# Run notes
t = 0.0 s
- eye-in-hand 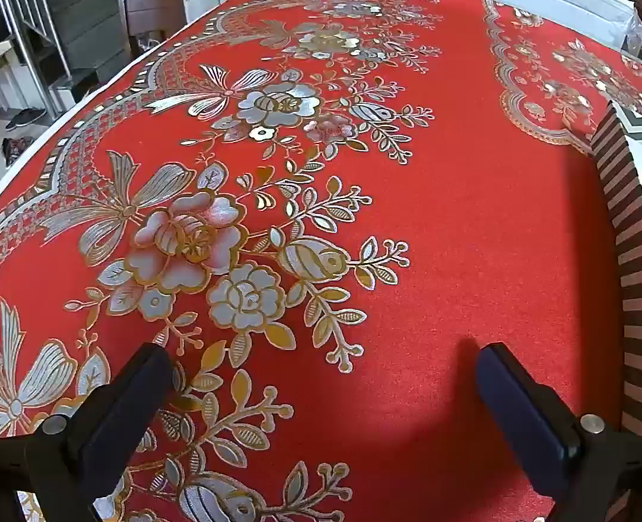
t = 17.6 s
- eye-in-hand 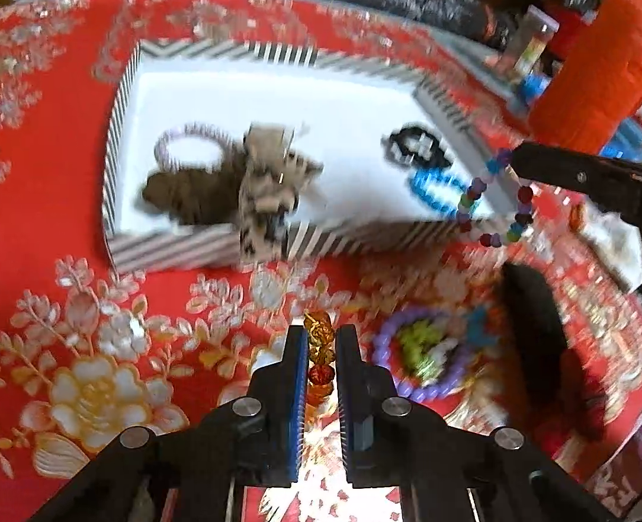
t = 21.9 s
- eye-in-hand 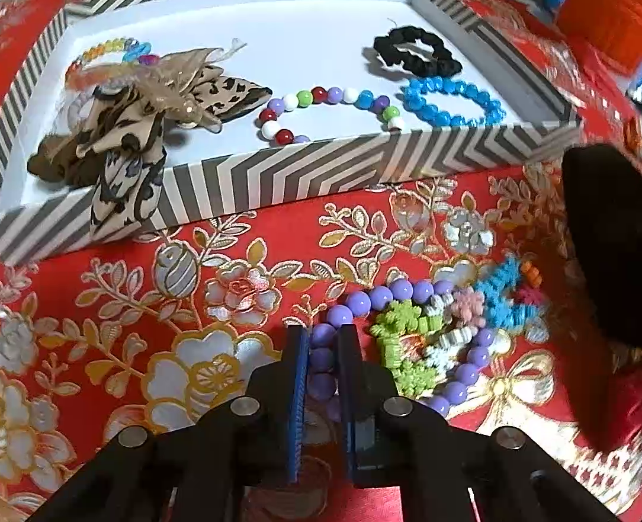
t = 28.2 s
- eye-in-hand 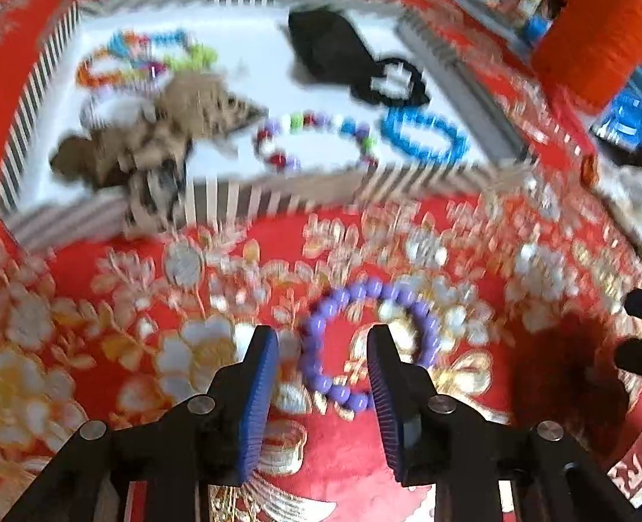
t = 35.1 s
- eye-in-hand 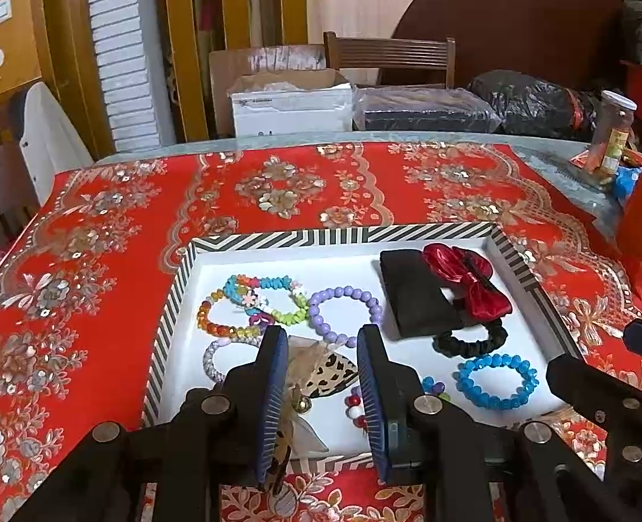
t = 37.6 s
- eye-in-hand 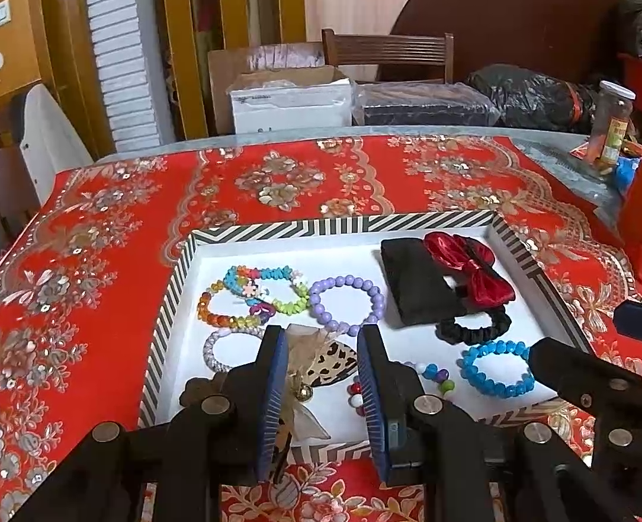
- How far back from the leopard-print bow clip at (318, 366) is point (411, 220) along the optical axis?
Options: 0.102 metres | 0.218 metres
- 0.102 metres
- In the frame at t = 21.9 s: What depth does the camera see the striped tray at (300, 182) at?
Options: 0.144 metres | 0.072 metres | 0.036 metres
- 0.144 metres
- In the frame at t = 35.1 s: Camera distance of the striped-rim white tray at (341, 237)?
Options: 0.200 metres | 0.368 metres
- 0.368 metres
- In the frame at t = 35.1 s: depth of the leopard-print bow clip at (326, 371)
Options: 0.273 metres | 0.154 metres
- 0.273 metres
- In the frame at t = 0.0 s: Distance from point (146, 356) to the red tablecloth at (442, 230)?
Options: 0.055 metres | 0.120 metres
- 0.120 metres
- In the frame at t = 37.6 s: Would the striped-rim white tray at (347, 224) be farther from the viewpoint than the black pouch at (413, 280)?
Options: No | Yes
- Yes
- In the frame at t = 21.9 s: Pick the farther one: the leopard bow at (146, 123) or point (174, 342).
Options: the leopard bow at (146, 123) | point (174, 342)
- point (174, 342)
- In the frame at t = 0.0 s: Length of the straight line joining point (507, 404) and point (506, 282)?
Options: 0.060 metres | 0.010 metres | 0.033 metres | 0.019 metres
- 0.060 metres
